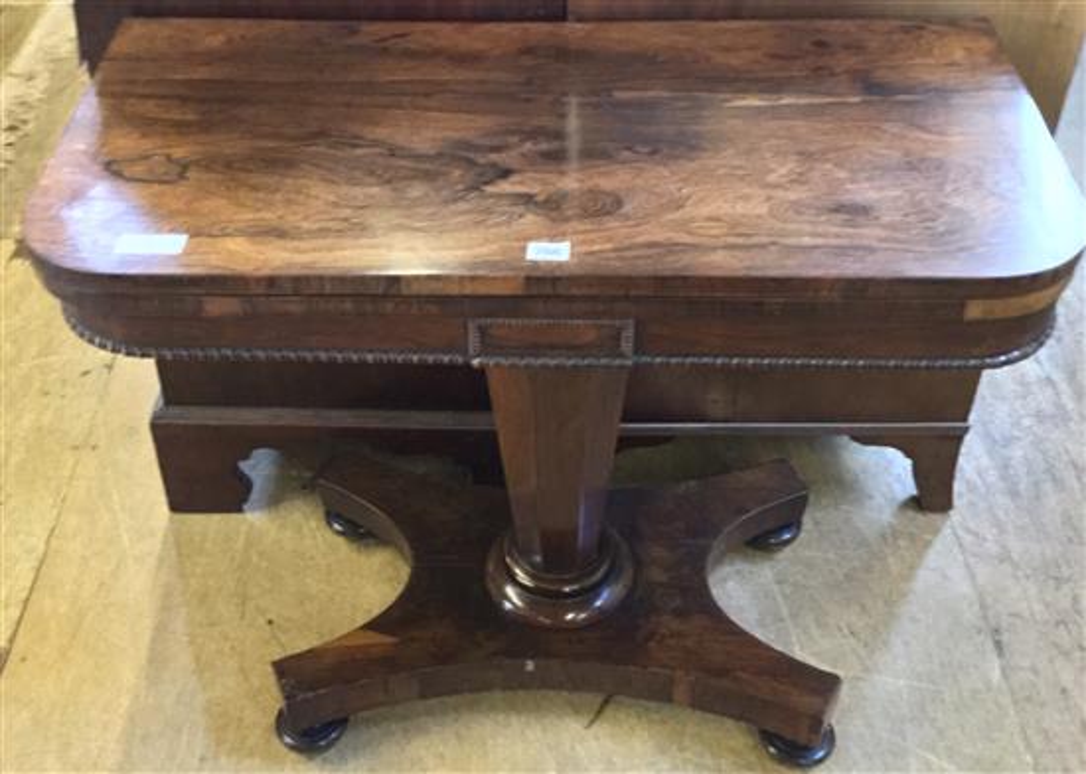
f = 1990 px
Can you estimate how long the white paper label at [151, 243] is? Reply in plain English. Measured end to end, the white paper label at [151, 243] is approximately 0.2 ft.
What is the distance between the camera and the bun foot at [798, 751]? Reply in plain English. In camera coordinates, the bun foot at [798, 751] has a depth of 7.0 ft.
